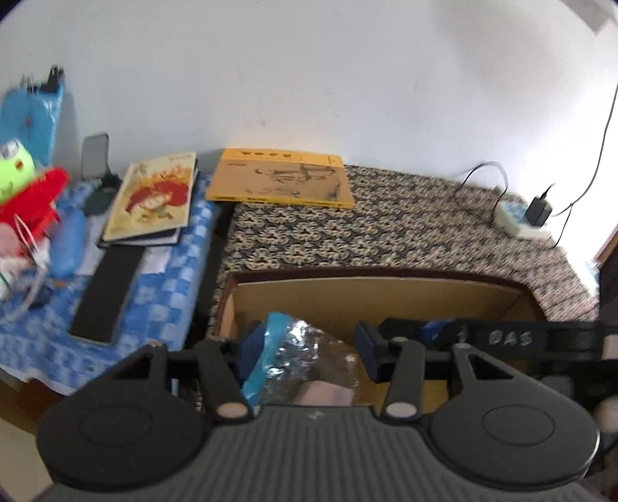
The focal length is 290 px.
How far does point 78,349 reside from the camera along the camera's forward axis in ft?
0.80

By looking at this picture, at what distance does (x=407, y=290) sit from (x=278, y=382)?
0.483ft

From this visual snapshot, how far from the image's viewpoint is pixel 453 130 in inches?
22.73

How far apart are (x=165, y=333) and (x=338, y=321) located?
0.662ft

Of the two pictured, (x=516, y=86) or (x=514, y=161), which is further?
(x=514, y=161)

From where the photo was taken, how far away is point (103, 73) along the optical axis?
383 millimetres

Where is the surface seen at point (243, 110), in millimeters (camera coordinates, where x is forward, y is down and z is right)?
(518, -298, -152)

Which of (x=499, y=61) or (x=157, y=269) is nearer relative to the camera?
(x=157, y=269)

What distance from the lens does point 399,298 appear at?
0.27m

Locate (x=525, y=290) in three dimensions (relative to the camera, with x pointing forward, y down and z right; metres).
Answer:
(0.265, 0.039, 0.238)

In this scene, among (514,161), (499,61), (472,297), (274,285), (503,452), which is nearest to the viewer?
(503,452)

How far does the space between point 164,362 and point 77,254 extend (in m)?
0.41

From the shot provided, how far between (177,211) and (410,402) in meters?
0.42

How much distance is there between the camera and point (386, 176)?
61.3 cm

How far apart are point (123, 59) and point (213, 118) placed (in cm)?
25.7

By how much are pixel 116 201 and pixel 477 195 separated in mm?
792

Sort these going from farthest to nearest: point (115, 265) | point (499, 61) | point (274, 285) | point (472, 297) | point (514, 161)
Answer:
point (514, 161)
point (499, 61)
point (115, 265)
point (472, 297)
point (274, 285)

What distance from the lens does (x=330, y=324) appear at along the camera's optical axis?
10.85 inches

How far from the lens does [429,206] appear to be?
0.56m

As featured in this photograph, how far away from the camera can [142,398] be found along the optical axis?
0.06 metres

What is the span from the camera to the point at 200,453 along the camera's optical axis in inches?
1.72

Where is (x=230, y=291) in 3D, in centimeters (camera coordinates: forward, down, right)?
(21.4, 2.7, -6.8)

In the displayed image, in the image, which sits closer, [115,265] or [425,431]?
[425,431]
